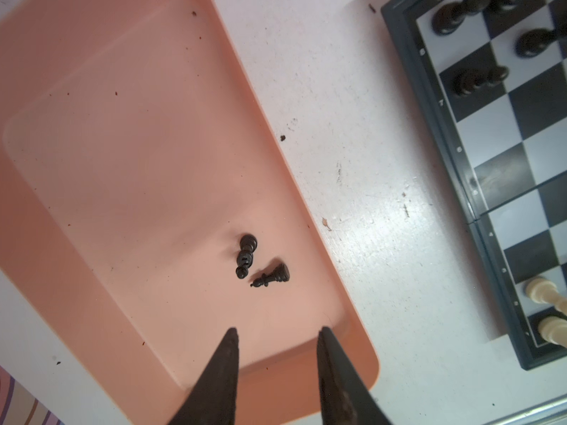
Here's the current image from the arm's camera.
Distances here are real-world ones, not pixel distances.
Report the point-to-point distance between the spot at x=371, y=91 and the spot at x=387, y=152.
37mm

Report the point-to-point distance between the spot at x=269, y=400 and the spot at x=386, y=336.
105mm

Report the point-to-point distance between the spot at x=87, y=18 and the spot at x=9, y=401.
379mm

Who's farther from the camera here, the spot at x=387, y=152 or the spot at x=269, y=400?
the spot at x=269, y=400

